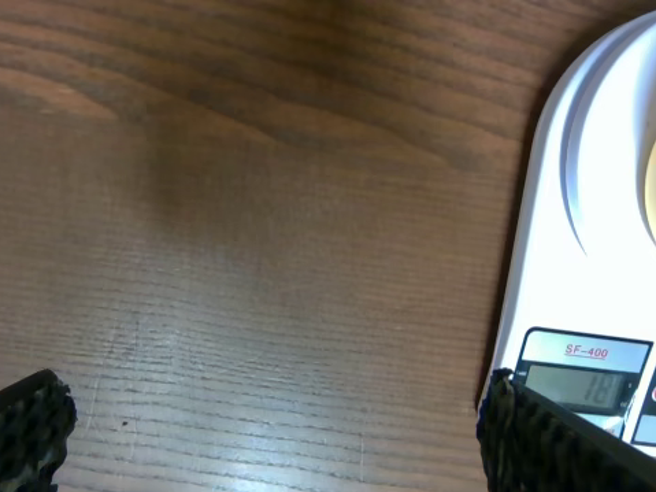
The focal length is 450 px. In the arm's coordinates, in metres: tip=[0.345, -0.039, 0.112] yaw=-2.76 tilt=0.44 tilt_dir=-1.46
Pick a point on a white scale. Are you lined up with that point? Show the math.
White scale: at (608, 333)
Going straight down, the gripper lands at: (249, 308)
Gap right in the picture ≈ 0.172 m
Gap up in the picture ≈ -0.012 m
Picture right, in the arm's axes = (cos(yaw), sin(yaw)) = (cos(-2.76), sin(-2.76)) = (-0.928, -0.372)
Picture up, in the arm's axes = (-sin(yaw), cos(yaw)) = (0.372, -0.928)
Move = gap right * picture right + gap up * picture up = 0.172 * (-0.928, -0.372) + (-0.012) * (0.372, -0.928) = (-0.164, -0.053) m
Target = tip + move = (0.345, -0.039) + (-0.164, -0.053) = (0.181, -0.092) m
Length of the move = sqrt((-0.164)^2 + (-0.053)^2) = 0.172 m
Lined up (within 0.02 m)? 0.172 >= 0.02, so no
